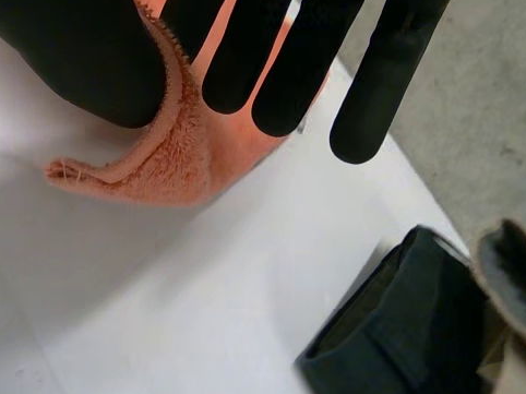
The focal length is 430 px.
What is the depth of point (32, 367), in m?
0.150
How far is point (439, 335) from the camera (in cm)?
23.7
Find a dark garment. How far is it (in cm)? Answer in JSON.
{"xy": [397, 350], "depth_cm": 21.0}
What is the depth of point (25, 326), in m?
0.156
